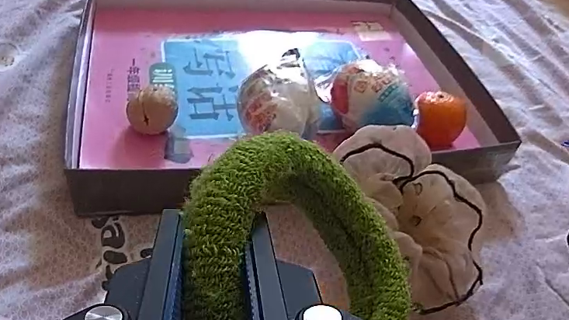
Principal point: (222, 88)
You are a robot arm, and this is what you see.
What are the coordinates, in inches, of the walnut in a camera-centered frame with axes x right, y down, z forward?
(-1.6, 0.2, 11.5)
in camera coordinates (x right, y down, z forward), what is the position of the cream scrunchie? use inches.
(4.5, 2.4, 9.5)
